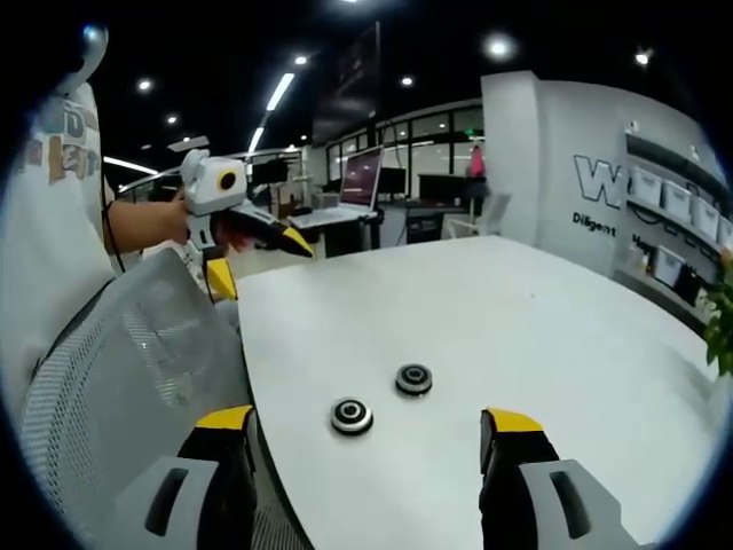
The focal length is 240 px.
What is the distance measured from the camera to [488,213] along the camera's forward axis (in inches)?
76.77

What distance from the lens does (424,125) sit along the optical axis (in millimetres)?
3113

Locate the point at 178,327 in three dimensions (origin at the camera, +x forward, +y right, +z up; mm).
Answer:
(222, -230, -44)

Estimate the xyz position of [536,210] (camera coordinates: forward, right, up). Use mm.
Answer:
(1613, 1414, 682)

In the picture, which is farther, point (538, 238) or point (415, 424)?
point (538, 238)

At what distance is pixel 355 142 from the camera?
400.2 cm

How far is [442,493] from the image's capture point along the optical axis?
0.483 ft

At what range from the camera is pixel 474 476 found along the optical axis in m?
0.158

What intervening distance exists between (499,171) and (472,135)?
1244 millimetres

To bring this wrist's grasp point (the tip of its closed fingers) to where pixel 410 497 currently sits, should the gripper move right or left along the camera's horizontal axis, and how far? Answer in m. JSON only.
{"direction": "right", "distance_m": 0.031}

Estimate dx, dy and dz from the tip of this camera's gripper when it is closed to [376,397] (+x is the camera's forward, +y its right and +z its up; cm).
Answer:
(13.1, 0.4, -5.9)

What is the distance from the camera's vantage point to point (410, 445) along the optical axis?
19.8 cm

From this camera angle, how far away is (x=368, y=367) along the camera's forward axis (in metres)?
0.303

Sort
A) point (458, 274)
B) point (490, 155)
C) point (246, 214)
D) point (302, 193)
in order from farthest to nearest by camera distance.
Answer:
point (302, 193), point (490, 155), point (458, 274), point (246, 214)

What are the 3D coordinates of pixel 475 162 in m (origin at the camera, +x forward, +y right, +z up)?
(2.022, 1.071, 1.296)

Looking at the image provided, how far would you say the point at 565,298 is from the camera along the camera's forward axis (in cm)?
48.0

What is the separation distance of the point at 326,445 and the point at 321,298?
12.31 inches

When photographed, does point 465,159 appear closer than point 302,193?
Yes

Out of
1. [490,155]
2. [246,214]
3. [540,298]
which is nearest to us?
[246,214]

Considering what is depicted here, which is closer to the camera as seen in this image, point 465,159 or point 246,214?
point 246,214

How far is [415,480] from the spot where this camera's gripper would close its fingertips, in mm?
117

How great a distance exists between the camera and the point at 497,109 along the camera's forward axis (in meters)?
1.555

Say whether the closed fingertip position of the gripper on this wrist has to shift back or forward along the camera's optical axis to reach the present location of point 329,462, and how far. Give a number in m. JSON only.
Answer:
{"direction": "forward", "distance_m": 0.055}

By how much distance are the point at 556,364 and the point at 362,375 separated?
0.969 ft

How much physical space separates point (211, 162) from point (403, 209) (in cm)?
198.4

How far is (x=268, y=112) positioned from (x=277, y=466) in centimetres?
414.0

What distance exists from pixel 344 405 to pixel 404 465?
0.086 m
